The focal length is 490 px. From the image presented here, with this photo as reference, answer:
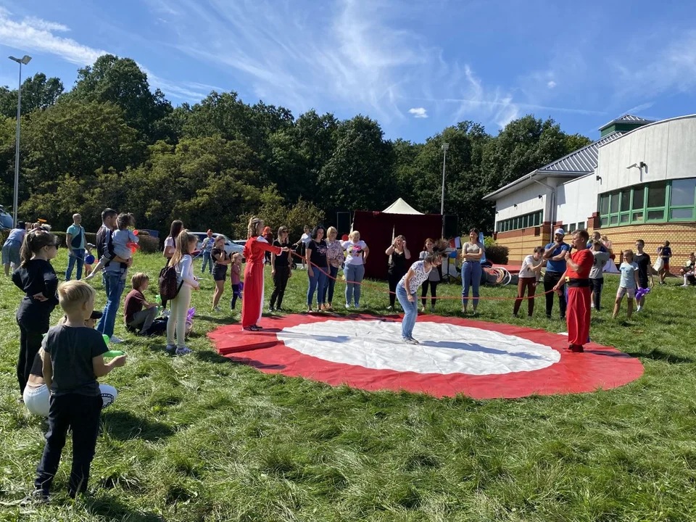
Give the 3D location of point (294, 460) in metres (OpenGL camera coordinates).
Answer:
(-0.35, -1.30, -3.20)

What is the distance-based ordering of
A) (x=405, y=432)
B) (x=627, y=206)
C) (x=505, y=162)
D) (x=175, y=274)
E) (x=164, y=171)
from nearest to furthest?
(x=405, y=432), (x=175, y=274), (x=627, y=206), (x=164, y=171), (x=505, y=162)

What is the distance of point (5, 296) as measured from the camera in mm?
9039

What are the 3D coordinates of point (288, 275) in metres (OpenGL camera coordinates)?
(-1.19, -0.28, -9.77)

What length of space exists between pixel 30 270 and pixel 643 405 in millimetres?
5318

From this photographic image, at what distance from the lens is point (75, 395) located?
2646mm

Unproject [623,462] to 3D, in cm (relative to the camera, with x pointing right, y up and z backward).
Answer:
(182, -133, -324)

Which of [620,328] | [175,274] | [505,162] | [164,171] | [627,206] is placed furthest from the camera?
[505,162]

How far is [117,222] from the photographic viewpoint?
629 centimetres

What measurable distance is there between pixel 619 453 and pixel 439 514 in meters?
1.49

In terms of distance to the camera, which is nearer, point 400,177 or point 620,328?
point 620,328

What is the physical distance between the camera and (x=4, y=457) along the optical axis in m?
3.15

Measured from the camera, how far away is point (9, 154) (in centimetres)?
3750

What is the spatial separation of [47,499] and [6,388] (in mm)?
2240

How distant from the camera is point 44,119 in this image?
36906 mm

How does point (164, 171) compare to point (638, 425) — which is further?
point (164, 171)

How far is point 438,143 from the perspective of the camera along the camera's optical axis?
4844 cm

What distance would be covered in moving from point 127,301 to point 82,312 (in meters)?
4.50

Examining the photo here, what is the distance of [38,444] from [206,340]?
3.54 m

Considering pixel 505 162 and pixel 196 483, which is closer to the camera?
pixel 196 483

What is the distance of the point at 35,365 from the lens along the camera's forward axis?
3414 mm

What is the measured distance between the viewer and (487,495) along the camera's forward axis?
284cm

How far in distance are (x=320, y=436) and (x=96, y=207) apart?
32069 mm
